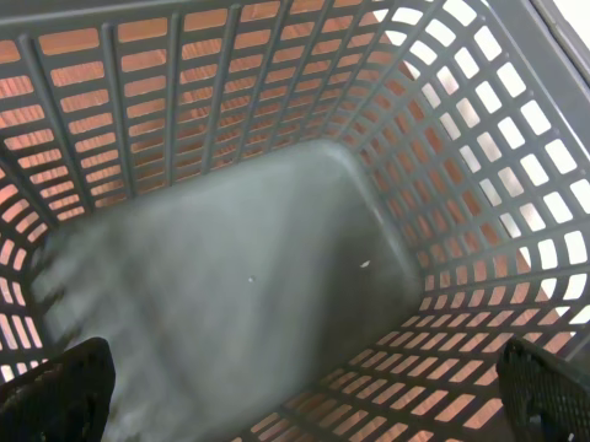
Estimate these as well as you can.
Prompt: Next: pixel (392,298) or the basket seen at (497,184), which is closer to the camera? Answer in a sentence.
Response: The closer one is the basket seen at (497,184).

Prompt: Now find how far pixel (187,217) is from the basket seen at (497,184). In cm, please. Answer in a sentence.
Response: My estimate is 28.9 cm.

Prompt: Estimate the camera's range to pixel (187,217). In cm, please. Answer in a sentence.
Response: The camera is 39.8 cm from pixel (187,217).

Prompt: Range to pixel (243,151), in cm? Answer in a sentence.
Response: That's 40.3 cm.

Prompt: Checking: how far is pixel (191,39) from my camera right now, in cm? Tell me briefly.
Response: Depth: 23.3 cm.

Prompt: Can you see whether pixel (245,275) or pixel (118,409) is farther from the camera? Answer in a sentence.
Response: Pixel (245,275) is the more distant one.

